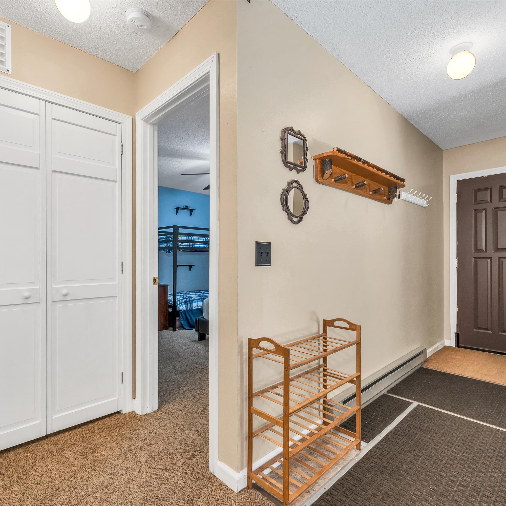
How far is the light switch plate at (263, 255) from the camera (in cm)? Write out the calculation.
Endpoints: (263, 241), (263, 265)
Physical size ≈ 12.1 cm
Apparent size = 265 - 241 = 24 px
Focal length ≈ 290 px
Distance = focal length * physical size / apparent size = 290 * 12.1 / 24 = 146.2 cm
